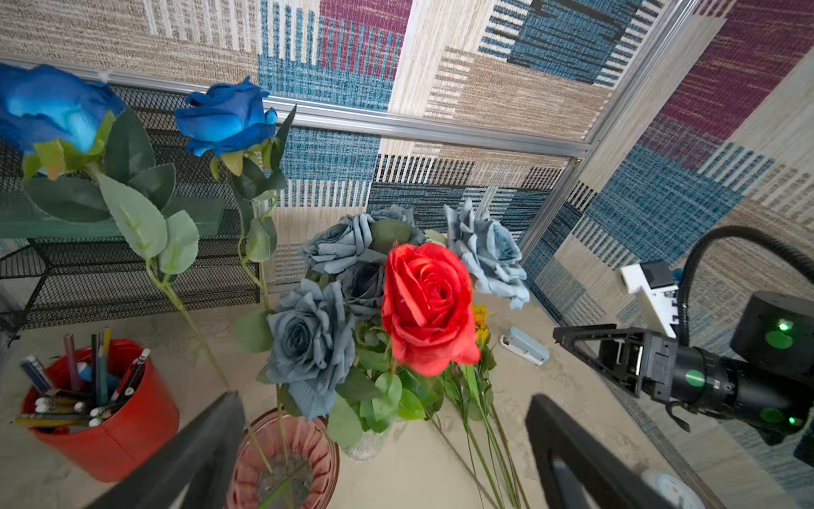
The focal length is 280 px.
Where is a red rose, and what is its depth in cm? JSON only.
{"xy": [427, 320], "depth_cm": 18.8}
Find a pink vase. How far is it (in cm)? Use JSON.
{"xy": [312, 448], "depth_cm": 29.2}
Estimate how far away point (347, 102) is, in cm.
48.7
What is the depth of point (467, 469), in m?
0.48
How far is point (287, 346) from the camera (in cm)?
22.8
